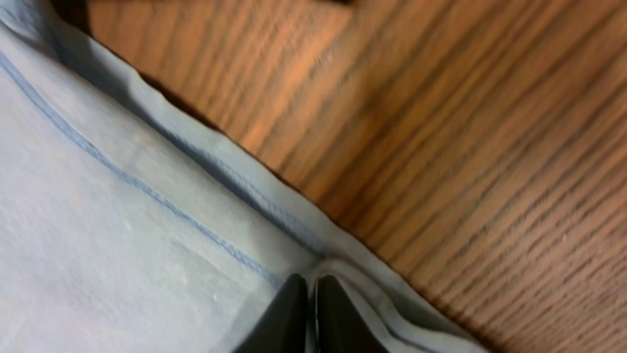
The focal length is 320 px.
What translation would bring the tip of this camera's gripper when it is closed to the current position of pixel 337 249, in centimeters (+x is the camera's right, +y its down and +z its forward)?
(1.0, -0.9, 1.6)

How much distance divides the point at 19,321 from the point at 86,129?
122 mm

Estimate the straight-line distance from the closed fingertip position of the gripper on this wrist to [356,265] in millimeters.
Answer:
23

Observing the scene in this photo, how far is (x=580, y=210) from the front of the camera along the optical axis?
9.3 centimetres

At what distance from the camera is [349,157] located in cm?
10.2

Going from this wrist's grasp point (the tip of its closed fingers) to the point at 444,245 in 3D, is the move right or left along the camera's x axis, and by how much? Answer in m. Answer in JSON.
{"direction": "right", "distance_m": 0.044}

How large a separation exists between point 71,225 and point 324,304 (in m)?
0.12

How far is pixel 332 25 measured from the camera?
93 millimetres

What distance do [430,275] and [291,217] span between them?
0.05m

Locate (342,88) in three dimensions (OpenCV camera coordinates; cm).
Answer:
(1.0, -2.6, 9.7)

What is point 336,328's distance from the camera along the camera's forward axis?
2.43 inches

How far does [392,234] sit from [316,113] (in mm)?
47

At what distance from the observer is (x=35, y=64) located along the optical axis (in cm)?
11.1

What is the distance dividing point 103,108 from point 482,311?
0.491ft

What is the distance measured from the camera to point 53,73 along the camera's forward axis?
111 millimetres

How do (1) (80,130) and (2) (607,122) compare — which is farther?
(1) (80,130)

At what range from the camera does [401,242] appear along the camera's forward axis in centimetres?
10.6

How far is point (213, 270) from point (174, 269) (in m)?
0.02

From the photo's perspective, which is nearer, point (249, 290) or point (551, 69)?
point (551, 69)

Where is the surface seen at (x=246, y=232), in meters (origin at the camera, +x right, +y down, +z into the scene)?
(-0.023, 0.021, 0.115)

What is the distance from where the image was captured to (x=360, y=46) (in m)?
0.09

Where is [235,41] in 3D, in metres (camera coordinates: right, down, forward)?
(-0.024, -0.042, 0.100)

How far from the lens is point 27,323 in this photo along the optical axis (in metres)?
0.16

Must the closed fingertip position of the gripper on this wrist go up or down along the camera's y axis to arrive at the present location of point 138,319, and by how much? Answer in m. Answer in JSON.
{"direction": "down", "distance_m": 0.029}
